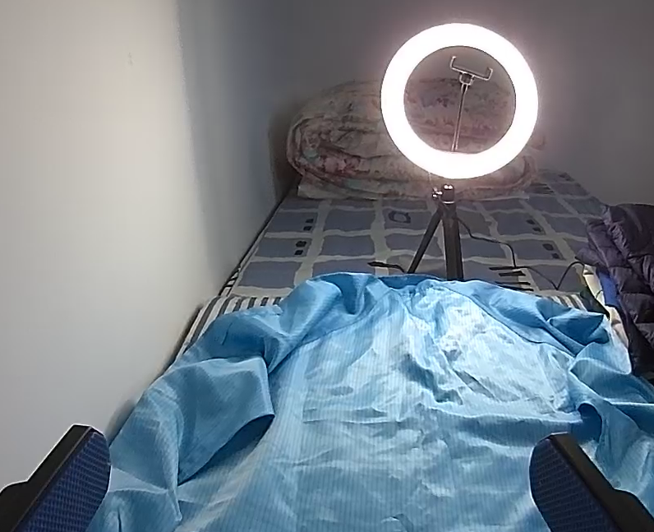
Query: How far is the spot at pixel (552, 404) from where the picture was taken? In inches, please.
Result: It's about 24 in away.
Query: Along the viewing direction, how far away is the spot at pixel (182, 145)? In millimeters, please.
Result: Roughly 829 mm.
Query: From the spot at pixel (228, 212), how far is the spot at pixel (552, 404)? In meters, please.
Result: roughly 0.77 m
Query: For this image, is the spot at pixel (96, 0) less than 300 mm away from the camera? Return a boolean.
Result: false
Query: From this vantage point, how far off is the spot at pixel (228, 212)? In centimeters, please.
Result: It's 109 cm away.
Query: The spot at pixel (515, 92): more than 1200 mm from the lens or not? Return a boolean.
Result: false
